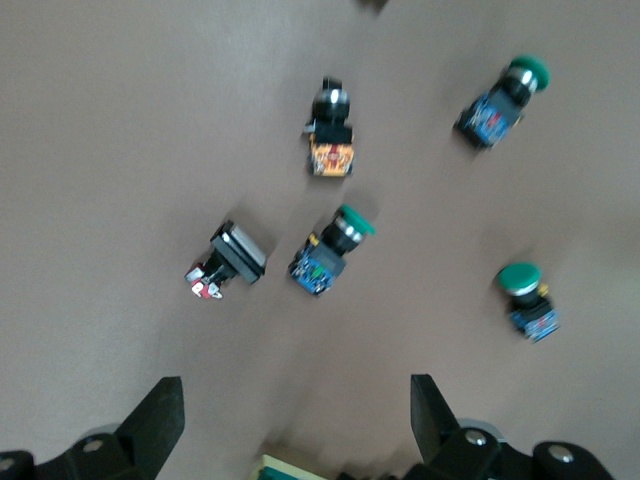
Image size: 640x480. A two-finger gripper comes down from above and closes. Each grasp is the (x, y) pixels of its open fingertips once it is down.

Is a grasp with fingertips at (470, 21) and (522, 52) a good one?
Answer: No

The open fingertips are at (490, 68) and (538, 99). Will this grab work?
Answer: Yes

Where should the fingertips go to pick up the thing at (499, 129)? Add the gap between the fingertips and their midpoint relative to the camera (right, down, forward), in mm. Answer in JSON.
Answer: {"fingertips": [[484, 63], [508, 142]], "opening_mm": 74, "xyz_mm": [158, -125, 349]}

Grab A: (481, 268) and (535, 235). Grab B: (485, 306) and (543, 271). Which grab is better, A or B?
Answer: B

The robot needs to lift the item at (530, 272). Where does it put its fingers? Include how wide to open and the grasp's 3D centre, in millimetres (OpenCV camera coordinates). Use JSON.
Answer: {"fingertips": [[499, 312], [551, 280]], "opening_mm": 65, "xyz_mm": [211, 57, 400]}

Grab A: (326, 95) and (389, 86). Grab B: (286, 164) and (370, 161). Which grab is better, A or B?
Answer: B

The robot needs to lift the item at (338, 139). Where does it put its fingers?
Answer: [[290, 132], [358, 126]]

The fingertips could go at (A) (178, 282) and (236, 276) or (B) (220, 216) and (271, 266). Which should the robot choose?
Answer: B

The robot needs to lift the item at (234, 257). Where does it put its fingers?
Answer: [[217, 207], [235, 306]]

